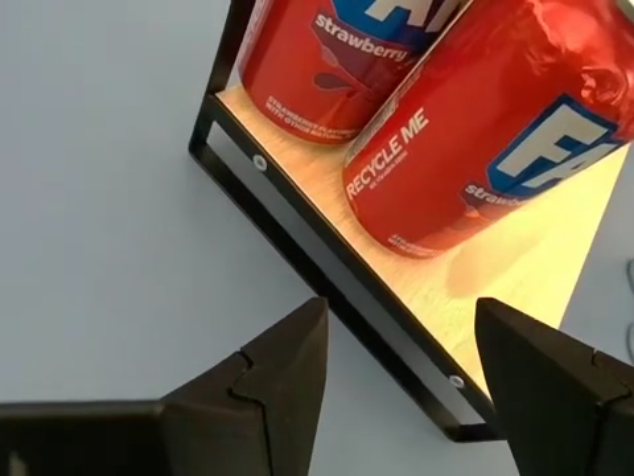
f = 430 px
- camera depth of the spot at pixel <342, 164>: 7.8 inches.
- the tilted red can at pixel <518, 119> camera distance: 4.7 inches.
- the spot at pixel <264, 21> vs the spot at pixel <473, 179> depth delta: 1.0 inches.
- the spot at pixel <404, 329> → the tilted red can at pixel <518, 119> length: 4.1 inches.
